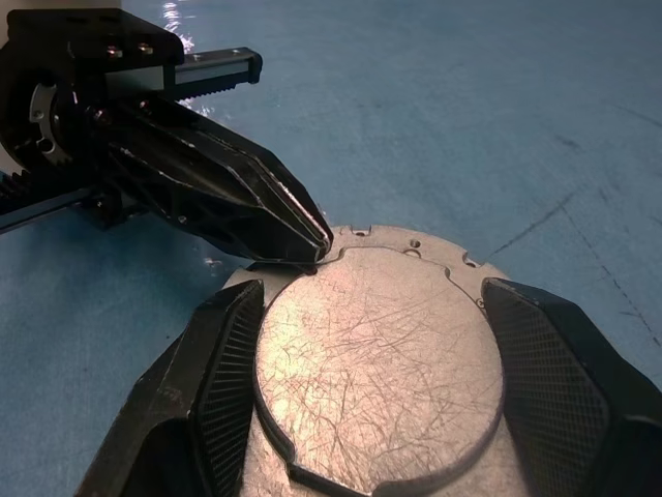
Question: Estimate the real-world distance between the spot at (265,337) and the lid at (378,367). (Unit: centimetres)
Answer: 2.6 cm.

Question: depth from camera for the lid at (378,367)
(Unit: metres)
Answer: 0.087 m.

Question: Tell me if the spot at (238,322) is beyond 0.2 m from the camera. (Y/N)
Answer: N.

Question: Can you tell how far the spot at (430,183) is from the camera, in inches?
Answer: 7.7 in.

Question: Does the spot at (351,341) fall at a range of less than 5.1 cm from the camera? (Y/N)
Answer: N.

